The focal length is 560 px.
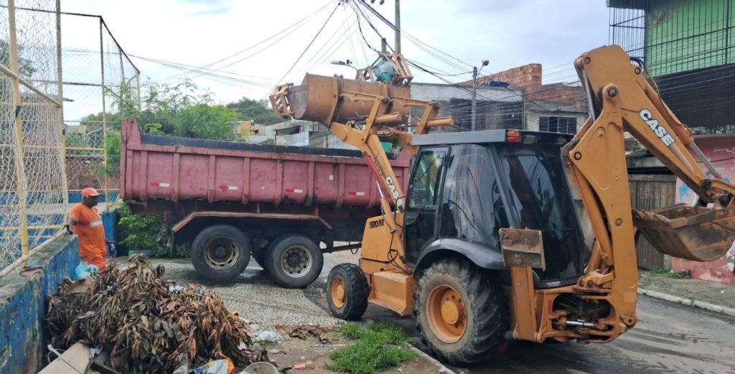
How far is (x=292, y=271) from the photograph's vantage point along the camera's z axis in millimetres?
9273

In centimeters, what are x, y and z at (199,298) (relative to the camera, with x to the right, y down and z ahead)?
(-141, 94, 471)

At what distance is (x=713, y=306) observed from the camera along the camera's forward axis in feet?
27.5

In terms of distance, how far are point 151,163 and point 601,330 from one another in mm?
6549

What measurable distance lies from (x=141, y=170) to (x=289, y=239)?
253 cm

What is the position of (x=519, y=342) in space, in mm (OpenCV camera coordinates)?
(1594, 1628, 5883)

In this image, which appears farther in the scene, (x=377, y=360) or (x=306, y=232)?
(x=306, y=232)

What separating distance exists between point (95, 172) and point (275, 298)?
6.36 meters

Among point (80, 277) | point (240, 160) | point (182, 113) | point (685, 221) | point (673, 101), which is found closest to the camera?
point (685, 221)

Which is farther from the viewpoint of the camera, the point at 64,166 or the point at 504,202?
the point at 64,166

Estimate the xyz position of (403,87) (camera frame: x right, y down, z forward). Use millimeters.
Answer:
(599, -1681, 9438)

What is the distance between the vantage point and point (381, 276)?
646cm

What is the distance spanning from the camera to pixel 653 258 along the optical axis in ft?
37.2

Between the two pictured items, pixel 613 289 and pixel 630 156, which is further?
pixel 630 156

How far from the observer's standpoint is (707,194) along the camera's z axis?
4.52 meters

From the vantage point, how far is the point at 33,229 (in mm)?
5008

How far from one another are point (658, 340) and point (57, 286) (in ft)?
20.6

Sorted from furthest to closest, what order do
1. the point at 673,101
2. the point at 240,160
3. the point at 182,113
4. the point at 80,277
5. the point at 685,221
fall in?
the point at 182,113
the point at 673,101
the point at 240,160
the point at 80,277
the point at 685,221

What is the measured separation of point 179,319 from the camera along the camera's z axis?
4.26 metres

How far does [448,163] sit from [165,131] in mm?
9239

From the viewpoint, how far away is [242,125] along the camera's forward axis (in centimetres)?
2198

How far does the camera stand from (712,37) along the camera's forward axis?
37.4 feet

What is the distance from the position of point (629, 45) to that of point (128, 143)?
426 inches
